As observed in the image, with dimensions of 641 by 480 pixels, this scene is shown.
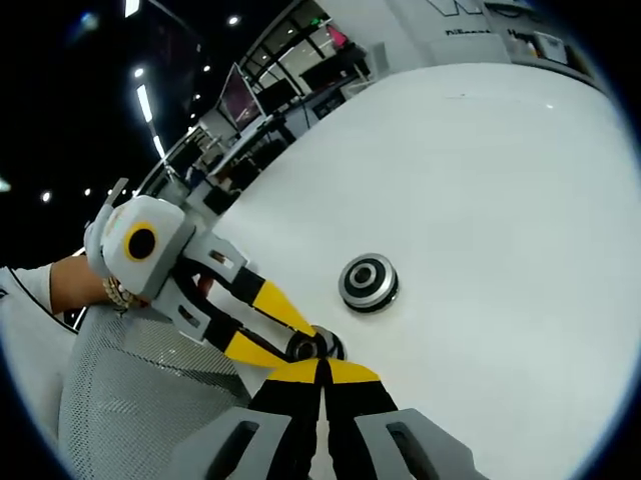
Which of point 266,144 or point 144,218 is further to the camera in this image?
point 266,144

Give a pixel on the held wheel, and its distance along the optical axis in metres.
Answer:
[319, 346], 0.132 metres

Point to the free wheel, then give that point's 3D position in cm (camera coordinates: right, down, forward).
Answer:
[370,281], at (3.1, 1.9, 14.0)

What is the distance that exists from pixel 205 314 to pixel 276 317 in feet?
0.180

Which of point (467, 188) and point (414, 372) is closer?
point (414, 372)

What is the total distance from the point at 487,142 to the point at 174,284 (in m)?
0.366

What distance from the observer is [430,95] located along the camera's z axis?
34.8 cm

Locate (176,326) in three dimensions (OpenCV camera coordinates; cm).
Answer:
(-11.5, 5.8, 13.0)

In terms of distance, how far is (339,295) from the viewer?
0.573ft

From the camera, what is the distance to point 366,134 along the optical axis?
1.170 feet

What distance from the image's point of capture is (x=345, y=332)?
0.151 m

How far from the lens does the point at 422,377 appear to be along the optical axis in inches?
4.02

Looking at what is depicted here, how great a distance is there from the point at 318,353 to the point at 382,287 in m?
0.061

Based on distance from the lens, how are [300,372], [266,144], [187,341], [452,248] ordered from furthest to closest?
[266,144]
[187,341]
[452,248]
[300,372]

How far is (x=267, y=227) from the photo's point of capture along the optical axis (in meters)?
0.325

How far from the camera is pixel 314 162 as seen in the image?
39.2 centimetres

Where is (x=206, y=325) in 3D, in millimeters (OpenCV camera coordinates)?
(-84, 52, 130)

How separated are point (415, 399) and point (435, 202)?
0.165 meters

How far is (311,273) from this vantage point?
0.209m
